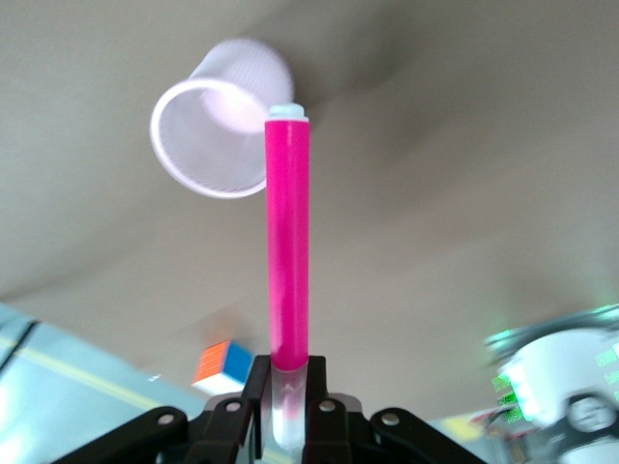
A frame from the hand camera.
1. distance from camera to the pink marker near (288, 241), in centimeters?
12.4cm
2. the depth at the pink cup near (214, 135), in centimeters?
32.0cm
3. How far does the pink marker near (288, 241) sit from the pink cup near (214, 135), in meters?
0.227m
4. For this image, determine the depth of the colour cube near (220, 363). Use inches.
23.0in
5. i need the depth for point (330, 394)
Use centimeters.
13.1cm
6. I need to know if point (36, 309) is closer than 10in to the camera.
Nope
